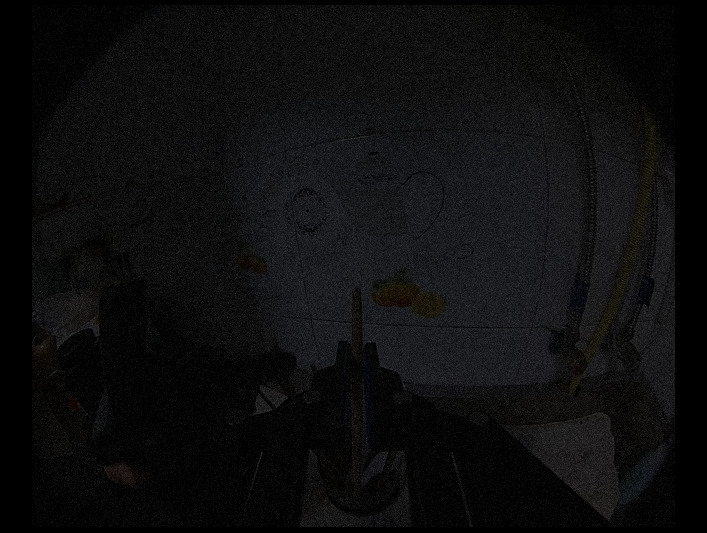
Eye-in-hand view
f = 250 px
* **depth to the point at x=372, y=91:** 9 in
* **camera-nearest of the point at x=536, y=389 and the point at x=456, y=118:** the point at x=456, y=118
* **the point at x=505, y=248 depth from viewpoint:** 10 in
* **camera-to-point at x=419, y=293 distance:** 12 in
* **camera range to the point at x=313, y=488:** 11 in
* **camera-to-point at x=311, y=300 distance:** 14 in
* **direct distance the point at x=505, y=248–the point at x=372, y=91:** 10 in
